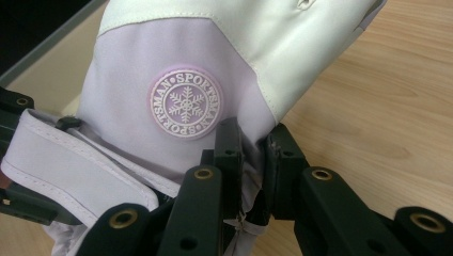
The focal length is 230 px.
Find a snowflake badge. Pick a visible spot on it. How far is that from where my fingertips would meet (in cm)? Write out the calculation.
Where the fingertips would meet: at (244, 141), depth: about 11.2 cm
Snowflake badge: at (186, 93), depth: about 8.7 cm
Forward = object depth - fingertip depth = 8.7 - 11.2 = -2.5 cm
Right of the fingertips: about -2.4 cm
Down from the fingertips: about -2.0 cm
Total distance = sqrt(forward^2 + right^2 + down^2) = sqrt((-2.5)^2 + (-2.4)^2 + (-2.0)^2) = 4.0 cm
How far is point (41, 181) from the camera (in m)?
0.11
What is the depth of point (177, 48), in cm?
8.3
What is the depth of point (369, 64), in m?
0.26
